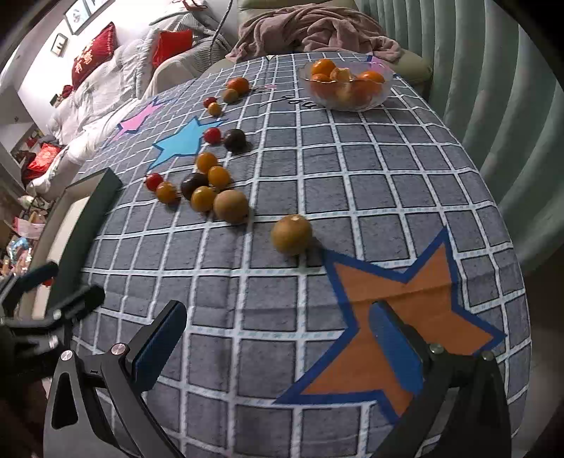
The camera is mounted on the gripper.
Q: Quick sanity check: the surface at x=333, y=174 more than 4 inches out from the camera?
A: Yes.
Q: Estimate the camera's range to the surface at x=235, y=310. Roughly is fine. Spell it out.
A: Five inches.
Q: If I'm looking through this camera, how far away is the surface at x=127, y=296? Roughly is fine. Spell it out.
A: Six inches.
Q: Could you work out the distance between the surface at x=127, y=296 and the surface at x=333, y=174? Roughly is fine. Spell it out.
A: Eight inches.
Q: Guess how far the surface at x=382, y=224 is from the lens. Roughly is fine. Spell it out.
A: Six inches.
